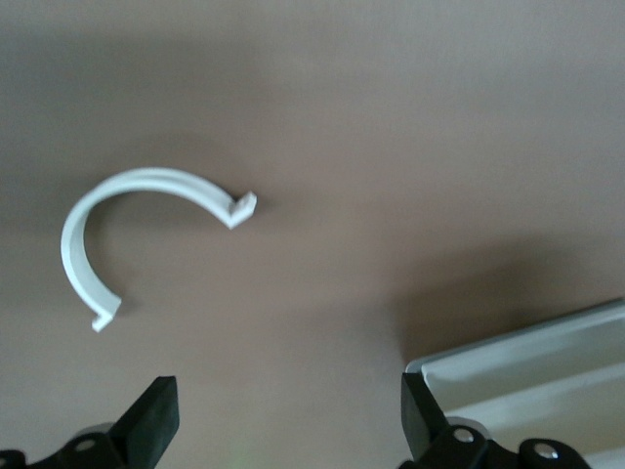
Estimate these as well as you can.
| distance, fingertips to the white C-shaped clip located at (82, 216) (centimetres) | 24.0 |
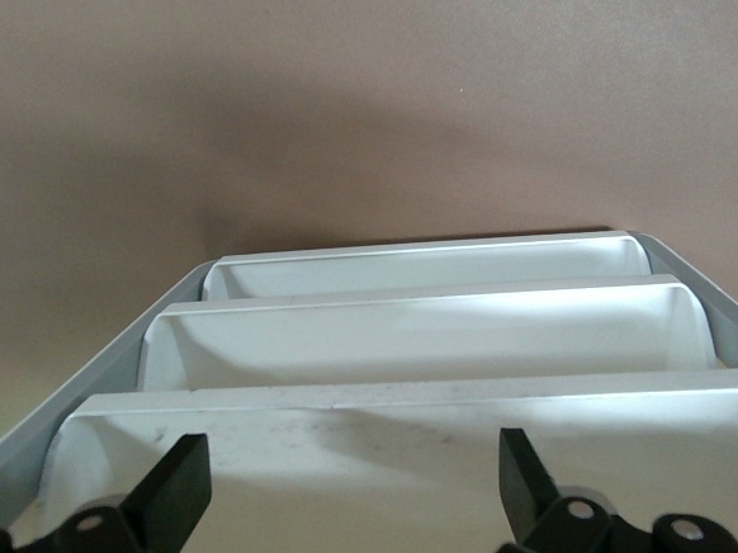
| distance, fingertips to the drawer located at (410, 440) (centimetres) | 2.1 |
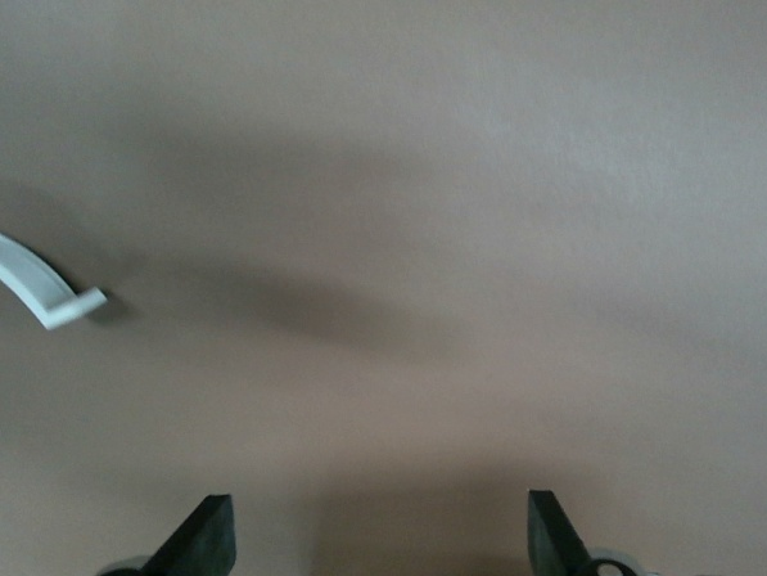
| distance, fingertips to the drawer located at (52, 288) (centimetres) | 24.4 |
